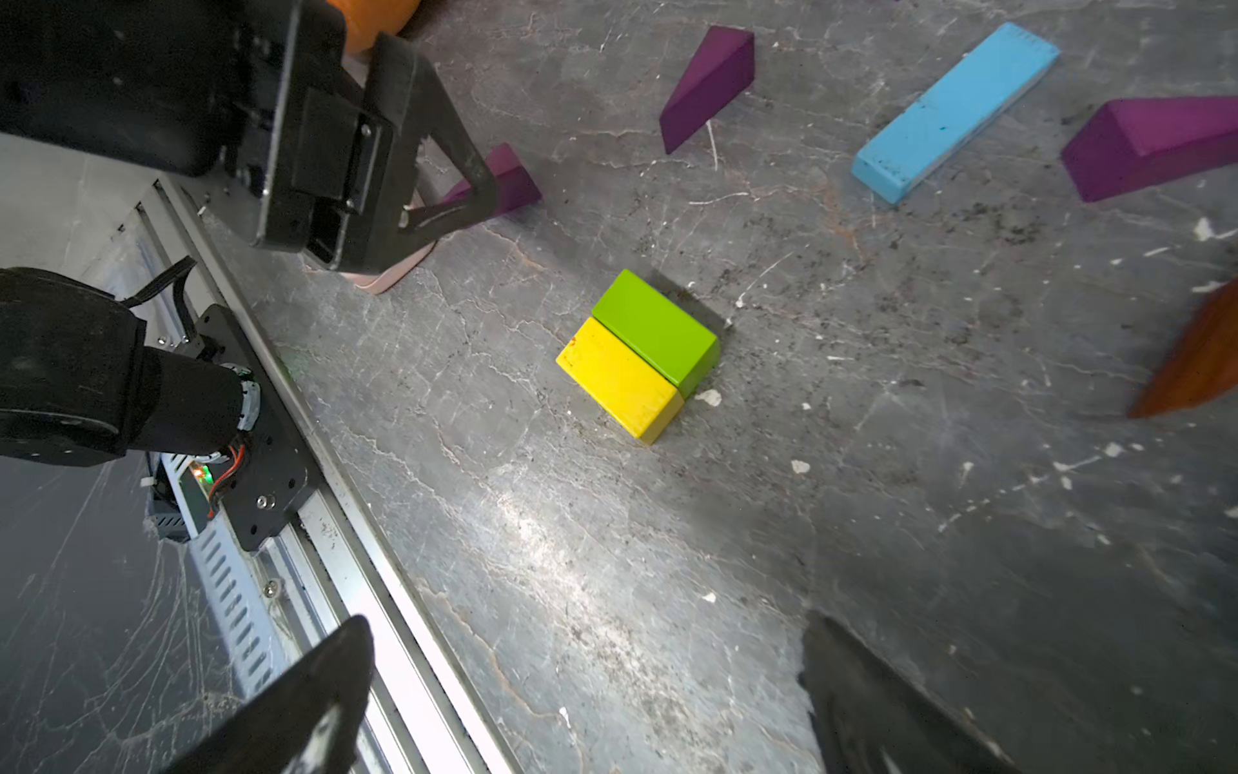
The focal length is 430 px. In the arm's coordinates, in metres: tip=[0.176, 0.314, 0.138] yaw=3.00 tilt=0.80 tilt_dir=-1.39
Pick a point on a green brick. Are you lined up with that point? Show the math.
Green brick: pixel (677, 345)
Going straight down, the gripper lands at: (680, 574)
Gap right in the image: about 0.007 m
Gap up in the image: about 0.098 m
Image right, in the arm's axes = (cos(yaw), sin(yaw)) = (cos(3.00), sin(3.00)) = (-0.990, 0.141)
Image up, in the arm's axes = (-sin(yaw), cos(yaw)) = (-0.141, -0.990)
Move = gap right * image right + gap up * image up = 0.007 * (-0.990, 0.141) + 0.098 * (-0.141, -0.990) = (-0.021, -0.096) m
Target = tip + move = (0.176, 0.314) + (-0.021, -0.096) = (0.155, 0.218) m
Distance to move = sqrt((-0.021)^2 + (-0.096)^2) = 0.098 m
Lined up (within 0.02 m)? 0.098 >= 0.02, so no
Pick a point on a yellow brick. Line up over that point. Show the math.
Yellow brick: pixel (608, 369)
Going straight down, the gripper lands at: (680, 574)
Gap right in the image: about -0.027 m
Gap up in the image: about 0.090 m
Image right, in the arm's axes = (cos(yaw), sin(yaw)) = (cos(3.00), sin(3.00)) = (-0.990, 0.141)
Image up, in the arm's axes = (-sin(yaw), cos(yaw)) = (-0.141, -0.990)
Move = gap right * image right + gap up * image up = -0.027 * (-0.990, 0.141) + 0.090 * (-0.141, -0.990) = (0.014, -0.093) m
Target = tip + move = (0.176, 0.314) + (0.014, -0.093) = (0.190, 0.221) m
Distance to move = sqrt(0.014^2 + (-0.093)^2) = 0.094 m
Lined up before the move (within 0.02 m)? 0.094 >= 0.02, so no
